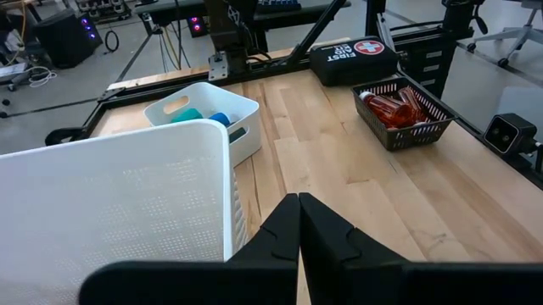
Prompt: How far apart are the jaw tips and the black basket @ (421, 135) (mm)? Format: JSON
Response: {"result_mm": 390}

